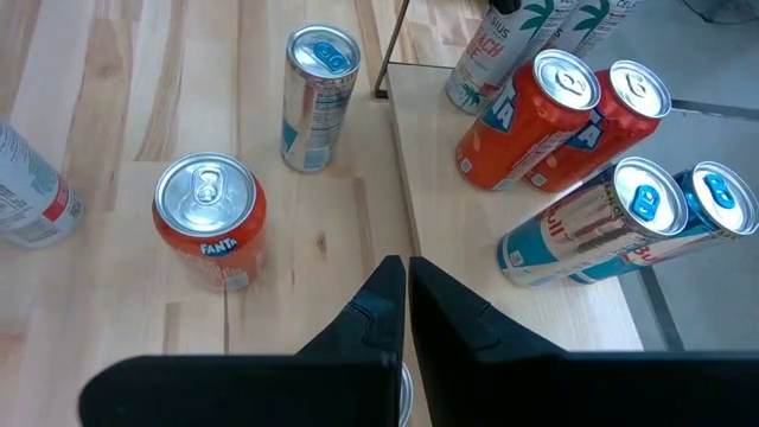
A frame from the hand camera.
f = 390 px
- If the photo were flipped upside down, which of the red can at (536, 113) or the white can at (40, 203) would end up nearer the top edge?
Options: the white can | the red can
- the white can
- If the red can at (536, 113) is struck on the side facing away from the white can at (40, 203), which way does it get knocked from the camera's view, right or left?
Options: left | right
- left
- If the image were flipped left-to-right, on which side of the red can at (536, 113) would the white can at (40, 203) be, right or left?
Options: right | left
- right
